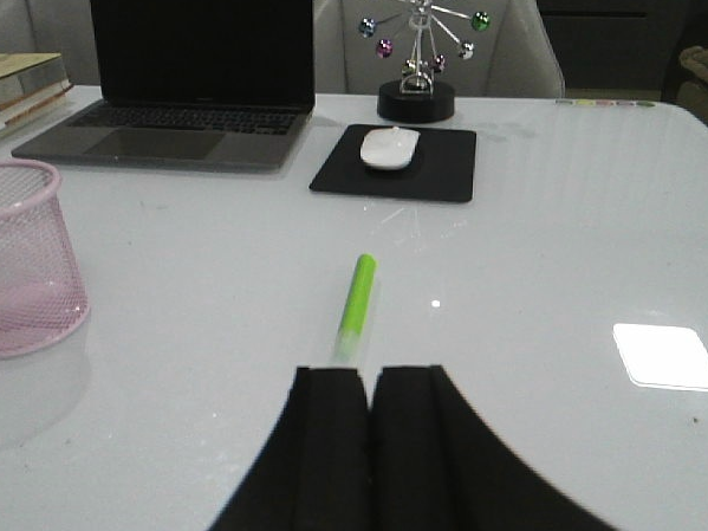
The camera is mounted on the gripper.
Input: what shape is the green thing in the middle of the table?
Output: it's a long, thin stick shape with a rounded end.
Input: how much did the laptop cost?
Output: can't tell from the photo
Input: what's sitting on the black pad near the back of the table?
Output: a white computer mouse
Input: Find the depth of the point at 23,259.
Output: About 36 centimetres
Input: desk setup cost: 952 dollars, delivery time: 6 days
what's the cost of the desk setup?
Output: 952 dollars
